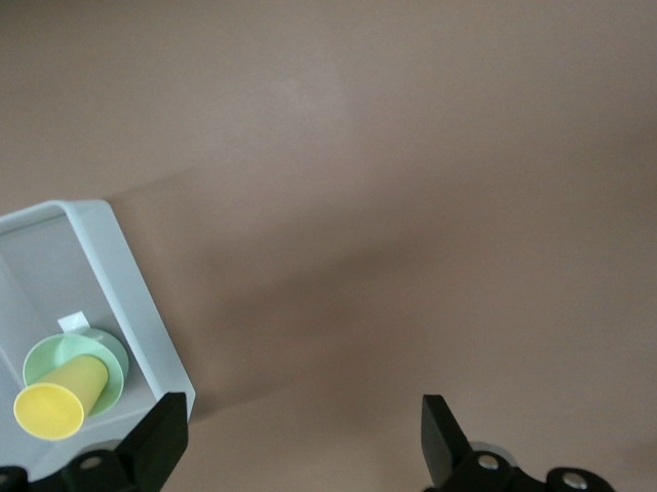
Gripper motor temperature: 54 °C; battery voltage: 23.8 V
Need depth of pixel x=142, y=321 from the camera. Tell me briefly. Pixel x=142, y=321 appears at a camera distance of 0.480 metres.
Range to the mint-green bowl at x=110, y=350? Answer in a sentence. The range from the camera to the mint-green bowl at x=110, y=350 is 0.526 metres.
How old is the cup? I can't tell the cup's age from a photo.
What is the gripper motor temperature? 54 °C
Next: pixel x=72, y=385 or pixel x=514, y=339, which is closer to the camera? Answer in a sentence. Weighing pixel x=72, y=385 against pixel x=514, y=339 for camera distance, the nearer is pixel x=72, y=385.
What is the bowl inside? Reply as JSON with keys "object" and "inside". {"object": "bowl", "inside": "light grey bin"}
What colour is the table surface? The surface is a brownish beige.
